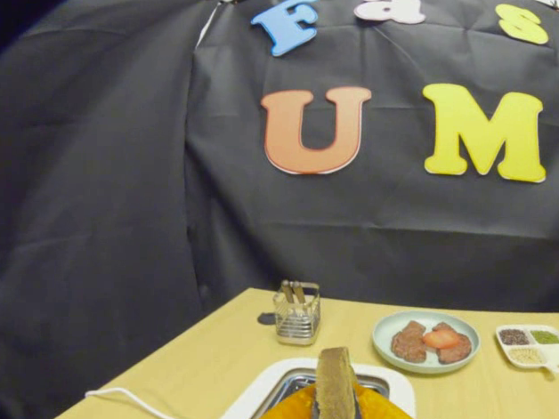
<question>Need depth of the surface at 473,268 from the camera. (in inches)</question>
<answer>24 inches</answer>
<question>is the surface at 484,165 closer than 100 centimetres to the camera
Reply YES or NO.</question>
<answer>YES</answer>
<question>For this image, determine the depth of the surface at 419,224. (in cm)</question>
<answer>68 centimetres</answer>
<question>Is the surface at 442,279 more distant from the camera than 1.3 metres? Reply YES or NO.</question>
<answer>NO</answer>
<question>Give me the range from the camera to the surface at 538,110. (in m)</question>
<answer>0.52 metres</answer>
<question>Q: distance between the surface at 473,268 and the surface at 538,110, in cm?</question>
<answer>59 centimetres</answer>
